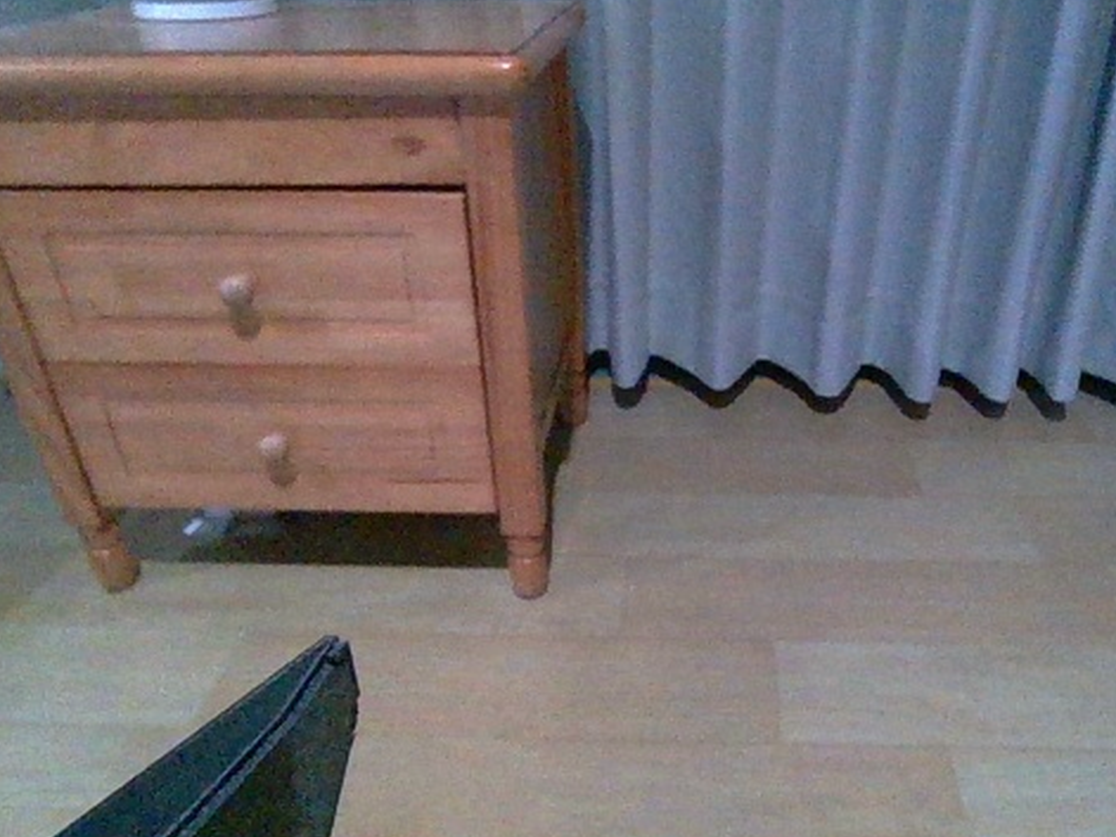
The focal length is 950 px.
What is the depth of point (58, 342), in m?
0.788
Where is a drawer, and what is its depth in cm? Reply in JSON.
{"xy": [124, 276], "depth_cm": 76.3}
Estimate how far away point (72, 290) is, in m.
0.768
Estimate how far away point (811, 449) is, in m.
1.233
